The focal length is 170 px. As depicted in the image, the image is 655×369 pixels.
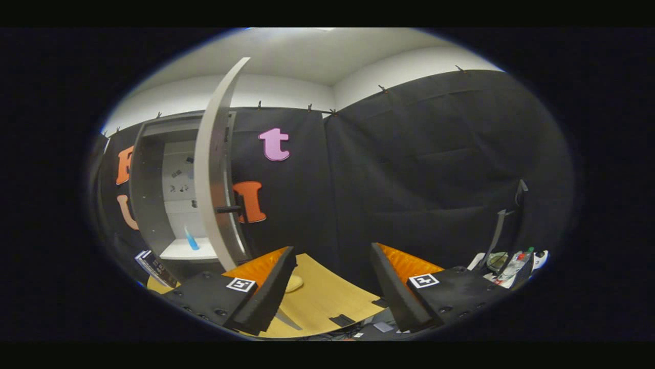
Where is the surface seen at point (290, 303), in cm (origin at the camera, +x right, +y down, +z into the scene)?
(-16.2, 51.1, 51.0)

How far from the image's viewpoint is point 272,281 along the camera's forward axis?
8.8cm

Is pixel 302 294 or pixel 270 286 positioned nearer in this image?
pixel 270 286

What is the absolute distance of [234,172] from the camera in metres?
0.86

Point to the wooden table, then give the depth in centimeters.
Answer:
(327, 297), 55.4 centimeters

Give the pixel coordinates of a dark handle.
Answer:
(228, 209)

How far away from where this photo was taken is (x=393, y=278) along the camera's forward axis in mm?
88

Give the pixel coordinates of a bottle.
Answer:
(517, 263)

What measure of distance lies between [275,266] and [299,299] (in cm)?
62.3

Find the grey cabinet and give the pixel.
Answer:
(153, 189)

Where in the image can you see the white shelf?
[187,249]

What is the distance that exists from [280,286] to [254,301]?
39mm

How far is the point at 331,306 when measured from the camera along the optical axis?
0.49m

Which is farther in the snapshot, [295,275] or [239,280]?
[295,275]

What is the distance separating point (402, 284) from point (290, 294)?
2.269ft

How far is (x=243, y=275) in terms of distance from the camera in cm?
8.7

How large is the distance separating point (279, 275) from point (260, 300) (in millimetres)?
37

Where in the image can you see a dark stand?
[497,232]

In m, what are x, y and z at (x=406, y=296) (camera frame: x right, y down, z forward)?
(0.039, 0.064, 0.065)

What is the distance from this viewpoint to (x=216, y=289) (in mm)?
59

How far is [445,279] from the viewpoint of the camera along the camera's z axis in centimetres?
6.6

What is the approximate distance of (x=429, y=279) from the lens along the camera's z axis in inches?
2.81
